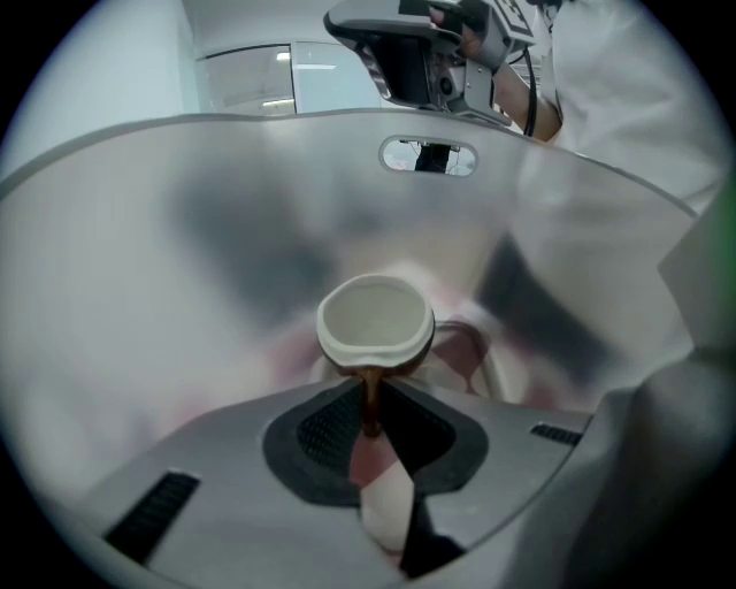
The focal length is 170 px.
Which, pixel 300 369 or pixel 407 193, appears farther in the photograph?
pixel 300 369

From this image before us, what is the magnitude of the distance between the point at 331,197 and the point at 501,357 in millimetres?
290

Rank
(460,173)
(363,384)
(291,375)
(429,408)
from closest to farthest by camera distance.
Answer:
(429,408) → (363,384) → (460,173) → (291,375)

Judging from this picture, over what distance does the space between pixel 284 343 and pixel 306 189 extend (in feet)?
0.659

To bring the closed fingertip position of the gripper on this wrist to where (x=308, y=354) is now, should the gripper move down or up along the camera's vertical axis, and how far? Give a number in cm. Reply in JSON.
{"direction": "down", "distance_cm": 3.3}

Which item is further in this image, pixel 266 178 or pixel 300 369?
pixel 300 369

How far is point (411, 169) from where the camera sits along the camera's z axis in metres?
0.136

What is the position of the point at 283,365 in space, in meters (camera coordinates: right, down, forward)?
(-0.119, 0.101, 0.215)

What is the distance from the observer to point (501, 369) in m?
0.187

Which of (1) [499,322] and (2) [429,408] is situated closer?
(2) [429,408]

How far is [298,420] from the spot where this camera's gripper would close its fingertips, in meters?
0.065

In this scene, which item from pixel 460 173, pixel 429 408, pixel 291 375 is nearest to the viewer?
pixel 429 408

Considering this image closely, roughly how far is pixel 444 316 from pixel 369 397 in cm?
19.9

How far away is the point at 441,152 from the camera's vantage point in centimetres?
12.1

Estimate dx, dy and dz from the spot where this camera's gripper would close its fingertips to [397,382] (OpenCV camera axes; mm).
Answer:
(8, -2, -19)

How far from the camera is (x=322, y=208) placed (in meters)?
0.164

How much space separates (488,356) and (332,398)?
0.739ft

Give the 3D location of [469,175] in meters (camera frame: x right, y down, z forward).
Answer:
(0.095, -0.111, 0.133)

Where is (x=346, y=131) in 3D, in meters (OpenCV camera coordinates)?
(-0.019, -0.135, 0.115)

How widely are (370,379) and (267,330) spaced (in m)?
0.191

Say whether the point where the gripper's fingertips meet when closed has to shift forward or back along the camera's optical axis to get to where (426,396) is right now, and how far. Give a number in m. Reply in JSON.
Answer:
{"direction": "back", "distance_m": 0.035}

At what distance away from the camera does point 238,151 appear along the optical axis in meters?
0.109

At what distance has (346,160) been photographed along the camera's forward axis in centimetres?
13.3

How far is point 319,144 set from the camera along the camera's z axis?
4.77 inches

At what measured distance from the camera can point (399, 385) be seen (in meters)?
0.087

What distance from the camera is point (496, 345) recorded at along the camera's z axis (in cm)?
21.1

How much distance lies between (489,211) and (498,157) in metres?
0.058
